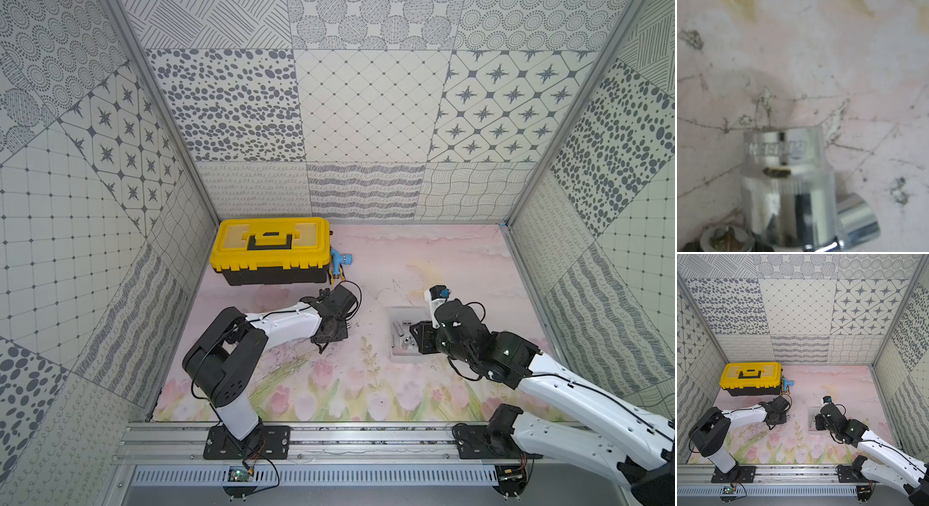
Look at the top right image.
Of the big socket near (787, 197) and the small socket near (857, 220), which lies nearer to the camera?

the big socket

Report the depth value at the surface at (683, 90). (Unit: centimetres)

7.6 centimetres

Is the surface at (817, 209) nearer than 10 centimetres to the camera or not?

yes

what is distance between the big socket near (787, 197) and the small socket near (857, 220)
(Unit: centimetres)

3.9 centimetres

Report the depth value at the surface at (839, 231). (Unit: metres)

0.094 metres

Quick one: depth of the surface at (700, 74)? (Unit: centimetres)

7.8 centimetres

